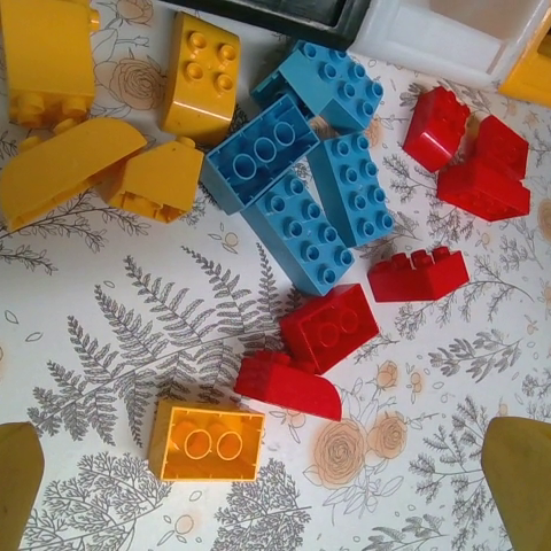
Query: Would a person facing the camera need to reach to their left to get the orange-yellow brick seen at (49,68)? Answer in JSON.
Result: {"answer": "no"}
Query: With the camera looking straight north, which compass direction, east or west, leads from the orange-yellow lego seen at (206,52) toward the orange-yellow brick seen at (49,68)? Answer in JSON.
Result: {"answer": "west"}
